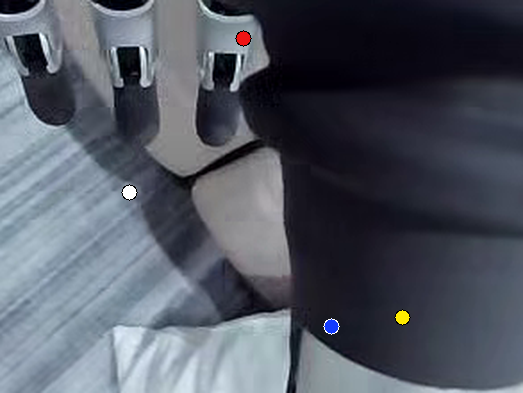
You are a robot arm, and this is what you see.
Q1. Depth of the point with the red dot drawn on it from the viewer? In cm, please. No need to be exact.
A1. 14

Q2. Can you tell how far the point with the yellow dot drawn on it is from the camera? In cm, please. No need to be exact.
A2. 6

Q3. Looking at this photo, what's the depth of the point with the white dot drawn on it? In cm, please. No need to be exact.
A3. 62

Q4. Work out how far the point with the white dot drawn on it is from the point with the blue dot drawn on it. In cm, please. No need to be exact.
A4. 57

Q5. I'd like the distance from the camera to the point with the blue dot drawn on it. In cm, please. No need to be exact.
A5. 7

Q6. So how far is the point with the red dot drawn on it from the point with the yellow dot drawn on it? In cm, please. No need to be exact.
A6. 10

